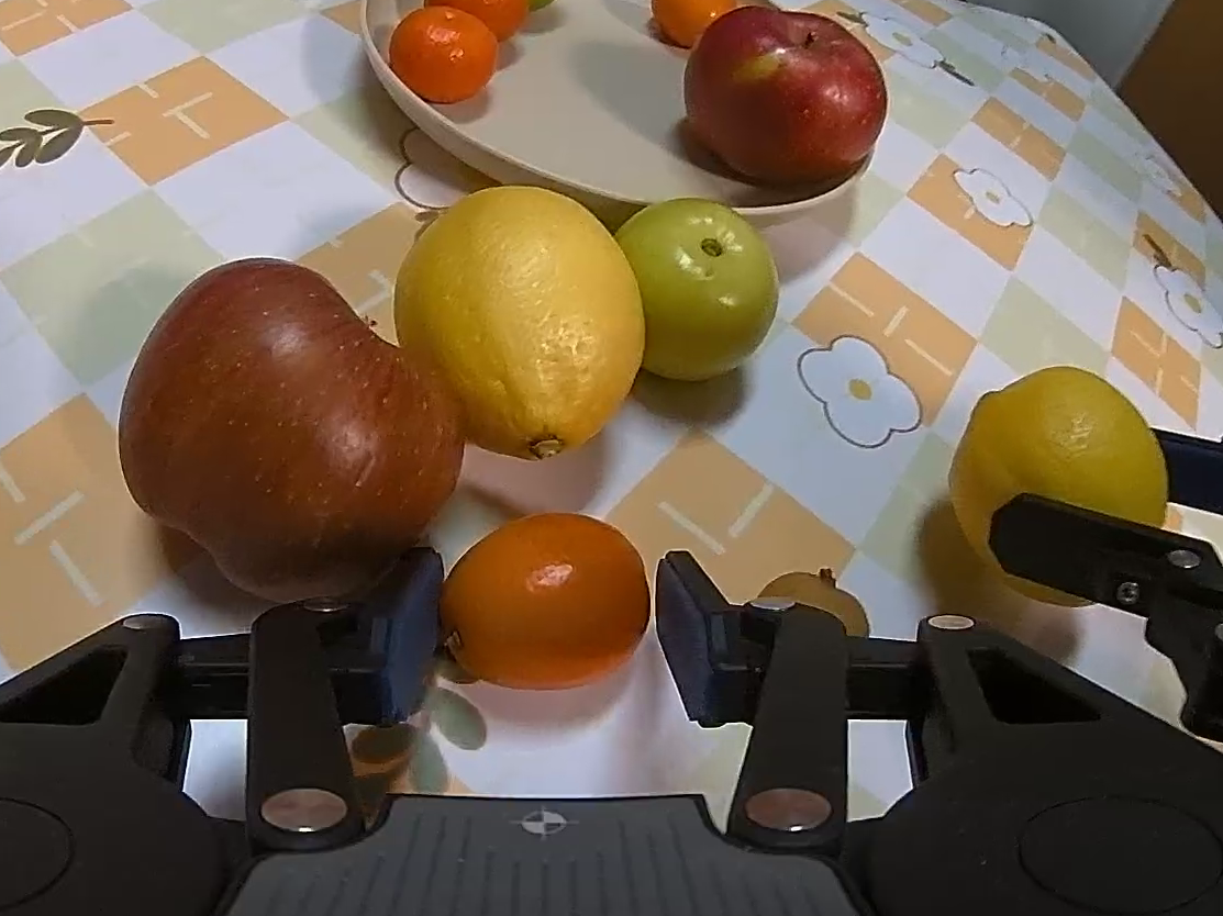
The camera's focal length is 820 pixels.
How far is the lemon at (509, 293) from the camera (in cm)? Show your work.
Physical span ≈ 5.7 cm
Opposite edges: (450, 209), (602, 426)
Span in the image = sqrt((602 - 450)^2 + (426 - 209)^2) = 265 px
Distance from the camera = focal length * physical span / span in the image = 820 * 5.7 / 265 = 17.6 cm
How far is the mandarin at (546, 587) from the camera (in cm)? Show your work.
Physical span ≈ 3.3 cm
Opposite edges: (546, 513), (546, 690)
Span in the image = 690 - 513 = 177 px
Distance from the camera = focal length * physical span / span in the image = 820 * 3.3 / 177 = 15.3 cm
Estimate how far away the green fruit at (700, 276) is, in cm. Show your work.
Physical span ≈ 4.7 cm
Opposite edges: (684, 198), (722, 376)
Span in the image = sqrt((722 - 684)^2 + (376 - 198)^2) = 182 px
Distance from the camera = focal length * physical span / span in the image = 820 * 4.7 / 182 = 21.2 cm
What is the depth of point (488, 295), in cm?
16.6
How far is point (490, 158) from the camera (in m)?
0.23
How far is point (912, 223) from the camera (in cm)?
30.1
